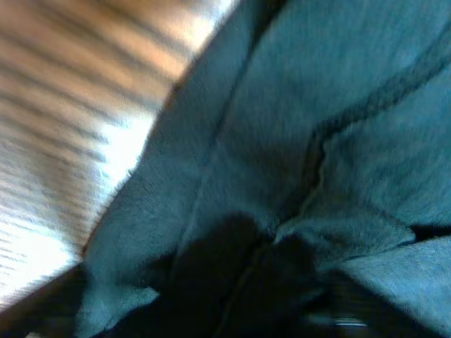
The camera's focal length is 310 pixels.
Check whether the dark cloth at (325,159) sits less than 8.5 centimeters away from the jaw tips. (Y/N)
Y
